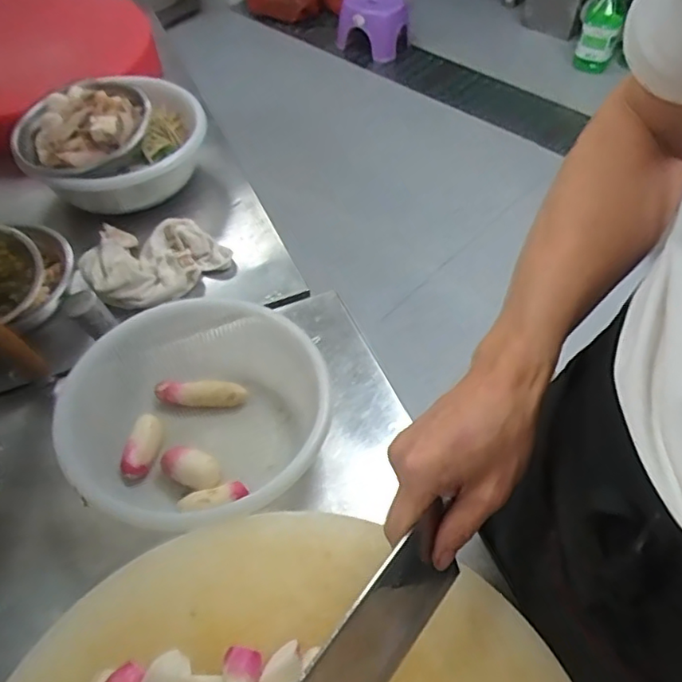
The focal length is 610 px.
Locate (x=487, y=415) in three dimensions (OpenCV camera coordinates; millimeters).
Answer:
(93, 48, 388)

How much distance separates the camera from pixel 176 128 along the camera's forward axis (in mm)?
909

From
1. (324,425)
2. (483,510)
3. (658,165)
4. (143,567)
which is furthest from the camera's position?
(324,425)

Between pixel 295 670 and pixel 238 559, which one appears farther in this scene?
pixel 238 559

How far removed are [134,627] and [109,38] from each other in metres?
0.999

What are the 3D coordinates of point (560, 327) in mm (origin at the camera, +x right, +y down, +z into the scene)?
(147, -9, 407)

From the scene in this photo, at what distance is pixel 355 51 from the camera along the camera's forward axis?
2517 mm

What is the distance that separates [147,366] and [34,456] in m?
0.153

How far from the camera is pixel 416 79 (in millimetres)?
2483

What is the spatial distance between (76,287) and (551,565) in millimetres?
611

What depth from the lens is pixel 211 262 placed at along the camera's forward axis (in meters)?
0.789

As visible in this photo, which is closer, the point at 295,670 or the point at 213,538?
the point at 295,670

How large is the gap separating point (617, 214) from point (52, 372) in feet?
1.971

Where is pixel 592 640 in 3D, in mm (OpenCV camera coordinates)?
(166, 198, 395)

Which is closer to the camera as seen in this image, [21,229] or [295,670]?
[295,670]

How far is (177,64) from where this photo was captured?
4.175ft

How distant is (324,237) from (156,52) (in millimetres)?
856

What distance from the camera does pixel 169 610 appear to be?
458mm

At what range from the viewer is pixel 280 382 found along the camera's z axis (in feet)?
2.230

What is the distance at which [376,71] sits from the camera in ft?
8.242

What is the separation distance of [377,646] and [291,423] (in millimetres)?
303

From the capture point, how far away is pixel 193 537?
49.2 cm

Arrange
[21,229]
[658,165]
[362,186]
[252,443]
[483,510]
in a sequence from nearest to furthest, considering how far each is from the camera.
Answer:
[483,510], [658,165], [252,443], [21,229], [362,186]
